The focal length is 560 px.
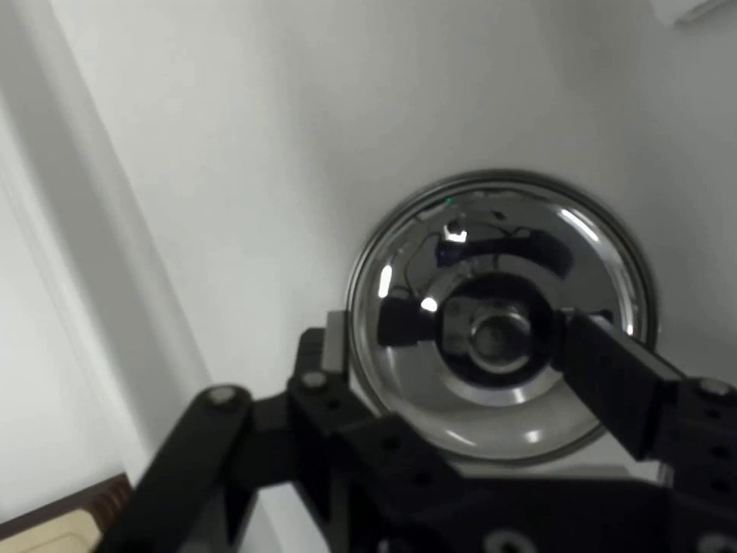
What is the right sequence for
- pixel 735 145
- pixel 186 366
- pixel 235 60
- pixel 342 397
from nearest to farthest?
1. pixel 342 397
2. pixel 735 145
3. pixel 235 60
4. pixel 186 366

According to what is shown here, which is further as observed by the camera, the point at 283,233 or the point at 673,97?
the point at 283,233

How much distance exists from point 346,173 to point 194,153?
0.05m

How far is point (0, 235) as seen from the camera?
208mm

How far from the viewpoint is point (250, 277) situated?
0.630ft

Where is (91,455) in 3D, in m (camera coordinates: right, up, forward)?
(-0.107, -0.069, 0.215)

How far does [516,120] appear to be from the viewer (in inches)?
6.62

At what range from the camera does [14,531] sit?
7.89 inches

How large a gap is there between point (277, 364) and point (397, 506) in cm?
11.8

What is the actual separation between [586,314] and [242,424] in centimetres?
10.4

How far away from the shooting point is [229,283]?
194 millimetres

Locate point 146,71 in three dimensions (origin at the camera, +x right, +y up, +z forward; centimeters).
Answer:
(-7.4, 6.9, 18.7)

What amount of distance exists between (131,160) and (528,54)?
13.4 cm

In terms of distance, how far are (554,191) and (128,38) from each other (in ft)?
0.48

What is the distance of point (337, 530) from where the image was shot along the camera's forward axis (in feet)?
0.35

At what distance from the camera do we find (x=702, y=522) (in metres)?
0.08

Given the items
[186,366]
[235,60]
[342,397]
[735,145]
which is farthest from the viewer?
[186,366]

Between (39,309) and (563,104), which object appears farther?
(39,309)

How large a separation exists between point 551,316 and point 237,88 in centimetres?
12.1

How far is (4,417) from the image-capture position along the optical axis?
22.0cm

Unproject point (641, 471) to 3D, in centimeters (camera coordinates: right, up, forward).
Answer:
(8.4, -6.0, 17.6)

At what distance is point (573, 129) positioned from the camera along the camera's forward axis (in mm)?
166

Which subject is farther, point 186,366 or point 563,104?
point 186,366
